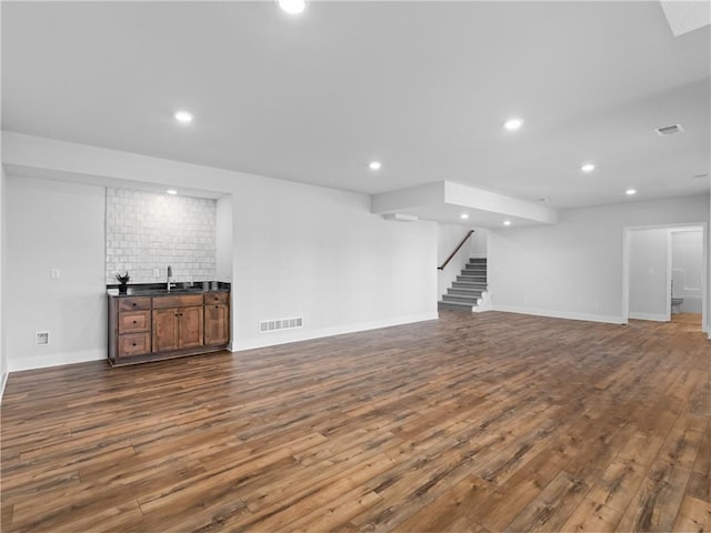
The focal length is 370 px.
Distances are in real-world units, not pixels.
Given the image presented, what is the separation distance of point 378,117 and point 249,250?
10.2 feet

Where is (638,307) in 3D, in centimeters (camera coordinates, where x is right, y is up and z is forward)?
(676, -97, 884)

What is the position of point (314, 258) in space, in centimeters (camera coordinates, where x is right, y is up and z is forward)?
(-70, 14, 641)

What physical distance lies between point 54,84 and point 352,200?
4.76m

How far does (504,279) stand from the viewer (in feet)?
32.9

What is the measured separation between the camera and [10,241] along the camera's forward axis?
4.33m

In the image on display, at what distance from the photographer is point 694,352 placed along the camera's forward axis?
546 centimetres

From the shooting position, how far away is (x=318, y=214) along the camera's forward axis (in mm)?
6465

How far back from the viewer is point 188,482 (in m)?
2.18

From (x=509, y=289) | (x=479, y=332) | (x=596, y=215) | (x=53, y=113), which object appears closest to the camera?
(x=53, y=113)

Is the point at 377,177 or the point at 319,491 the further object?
the point at 377,177

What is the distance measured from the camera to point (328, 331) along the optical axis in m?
6.57

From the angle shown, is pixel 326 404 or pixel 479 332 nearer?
pixel 326 404

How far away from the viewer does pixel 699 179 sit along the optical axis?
5.68 m

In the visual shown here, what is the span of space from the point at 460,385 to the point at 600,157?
3295mm

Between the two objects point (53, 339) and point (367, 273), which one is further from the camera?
point (367, 273)

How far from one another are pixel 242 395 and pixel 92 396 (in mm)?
1436

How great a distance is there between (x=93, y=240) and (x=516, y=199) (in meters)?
7.24

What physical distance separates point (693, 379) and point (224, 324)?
5916 mm

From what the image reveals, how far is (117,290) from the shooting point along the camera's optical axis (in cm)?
500

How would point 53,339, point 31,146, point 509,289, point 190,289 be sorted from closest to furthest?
point 31,146 → point 53,339 → point 190,289 → point 509,289

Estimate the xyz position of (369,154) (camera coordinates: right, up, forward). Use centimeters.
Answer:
(17, 136, 451)

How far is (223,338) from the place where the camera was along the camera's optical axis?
543 centimetres
